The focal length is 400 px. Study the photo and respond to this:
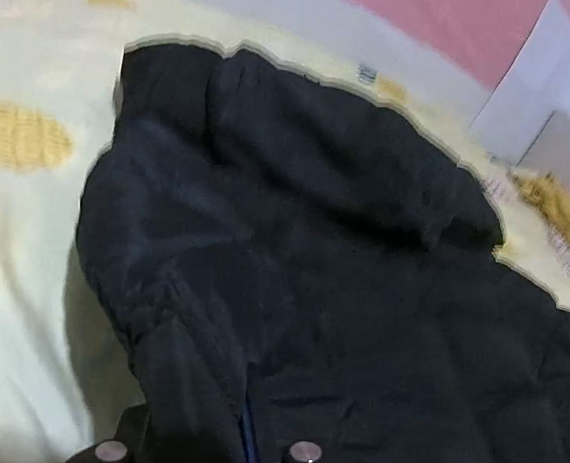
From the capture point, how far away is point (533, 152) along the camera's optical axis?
50.13 inches

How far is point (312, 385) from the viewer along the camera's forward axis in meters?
0.189

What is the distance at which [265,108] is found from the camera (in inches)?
13.18

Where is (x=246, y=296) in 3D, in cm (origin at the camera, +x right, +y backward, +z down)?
(-1.9, -19.7, 3.2)

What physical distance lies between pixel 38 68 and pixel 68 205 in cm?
24.3

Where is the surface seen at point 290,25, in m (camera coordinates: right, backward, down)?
(0.035, -0.912, -0.512)

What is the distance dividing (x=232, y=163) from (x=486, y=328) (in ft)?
0.775

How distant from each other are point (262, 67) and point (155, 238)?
9.61 inches

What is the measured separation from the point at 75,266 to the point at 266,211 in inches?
5.36

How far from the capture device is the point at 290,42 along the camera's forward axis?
899 mm

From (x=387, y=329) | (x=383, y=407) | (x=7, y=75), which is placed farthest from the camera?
(x=7, y=75)

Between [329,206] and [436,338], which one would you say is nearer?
[436,338]

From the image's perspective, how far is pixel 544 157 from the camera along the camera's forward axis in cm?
122.8

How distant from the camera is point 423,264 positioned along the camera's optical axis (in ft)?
1.097

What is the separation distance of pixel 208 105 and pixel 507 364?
309 millimetres

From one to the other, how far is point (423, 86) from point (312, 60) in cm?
41.1

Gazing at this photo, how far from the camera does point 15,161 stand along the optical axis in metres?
0.236

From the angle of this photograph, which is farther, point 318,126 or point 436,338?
point 318,126

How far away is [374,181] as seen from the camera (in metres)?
0.336

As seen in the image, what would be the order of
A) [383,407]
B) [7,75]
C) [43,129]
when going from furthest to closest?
[7,75]
[43,129]
[383,407]

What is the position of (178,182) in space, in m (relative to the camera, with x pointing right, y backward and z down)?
(-0.066, -0.244, -0.031)

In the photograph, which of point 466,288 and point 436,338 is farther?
point 466,288

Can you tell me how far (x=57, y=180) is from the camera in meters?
0.242
